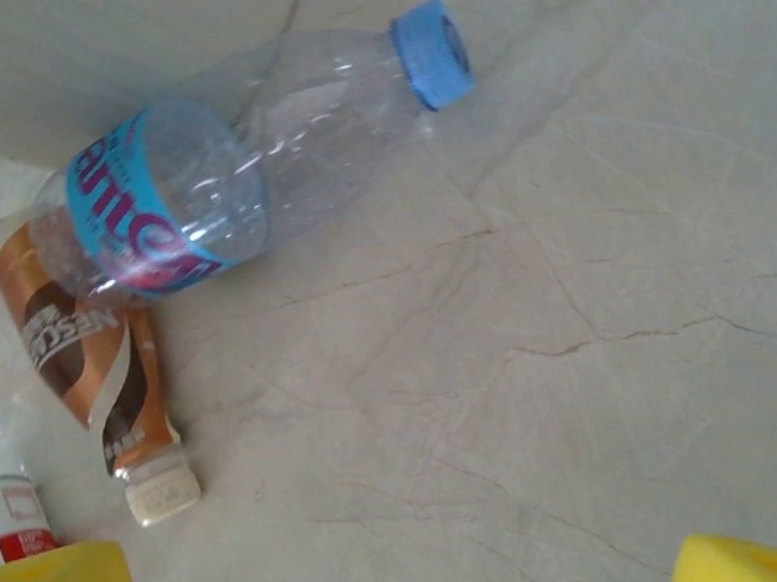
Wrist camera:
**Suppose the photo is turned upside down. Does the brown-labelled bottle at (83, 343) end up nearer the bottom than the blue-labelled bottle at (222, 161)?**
No

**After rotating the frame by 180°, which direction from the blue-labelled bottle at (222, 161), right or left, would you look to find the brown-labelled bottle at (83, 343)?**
Right

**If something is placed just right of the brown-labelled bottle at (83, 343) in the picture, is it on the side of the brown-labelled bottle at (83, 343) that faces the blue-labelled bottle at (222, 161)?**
Yes

